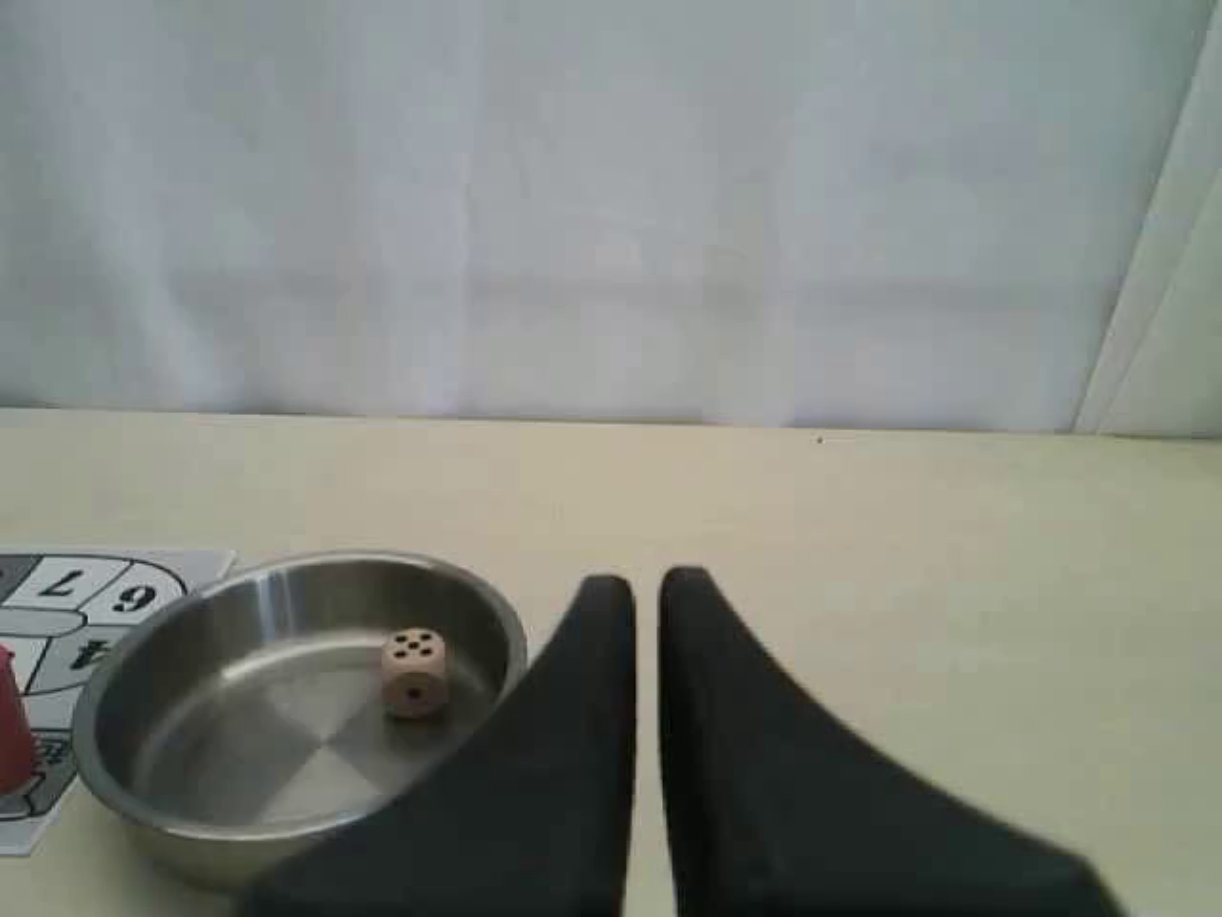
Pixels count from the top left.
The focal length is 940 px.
Quick one: is the die at (413, 686) under 40 mm wide? Return a boolean. True
How big is the die at (413, 686) along its longest side? 39 mm
how far between the die at (413, 686) and the bowl at (235, 734) 81 mm
Work out how far the die at (413, 686) is from the camera's viewpoint. 421 mm
